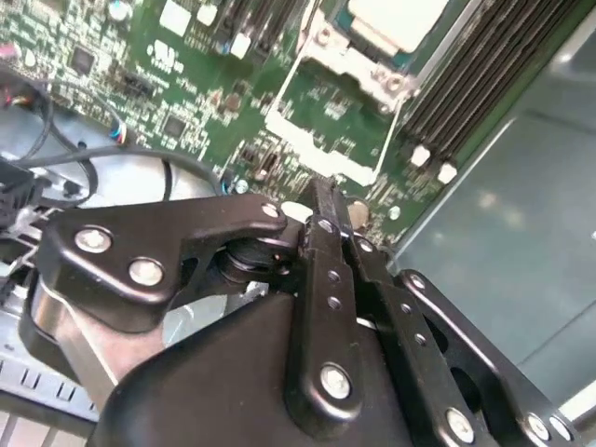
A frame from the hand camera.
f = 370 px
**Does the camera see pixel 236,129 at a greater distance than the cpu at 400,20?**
Yes

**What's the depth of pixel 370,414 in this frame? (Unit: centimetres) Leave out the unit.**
6.7

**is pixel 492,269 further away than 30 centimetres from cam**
No

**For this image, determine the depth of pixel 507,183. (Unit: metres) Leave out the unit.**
0.194

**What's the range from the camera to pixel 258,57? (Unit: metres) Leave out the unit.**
0.188

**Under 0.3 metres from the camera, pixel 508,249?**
Yes

